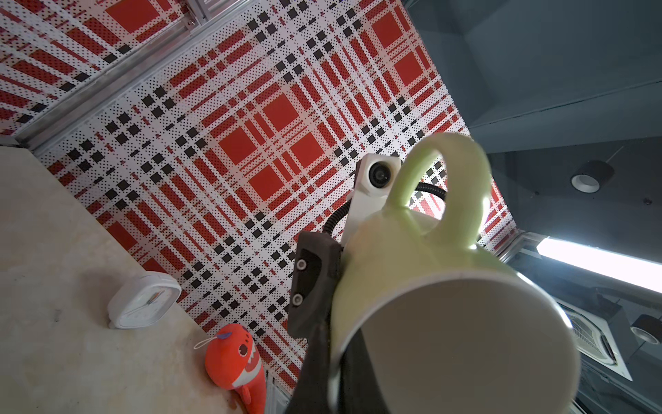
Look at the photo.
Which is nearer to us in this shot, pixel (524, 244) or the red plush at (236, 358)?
red plush at (236, 358)

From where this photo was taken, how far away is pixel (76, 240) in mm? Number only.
443

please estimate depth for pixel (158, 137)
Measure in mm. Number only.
574

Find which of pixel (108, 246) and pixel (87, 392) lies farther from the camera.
pixel (108, 246)

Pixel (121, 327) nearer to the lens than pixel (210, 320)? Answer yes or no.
Yes

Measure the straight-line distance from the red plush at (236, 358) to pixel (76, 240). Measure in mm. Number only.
374

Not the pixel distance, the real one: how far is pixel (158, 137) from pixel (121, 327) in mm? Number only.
399

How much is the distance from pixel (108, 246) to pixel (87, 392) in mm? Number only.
276

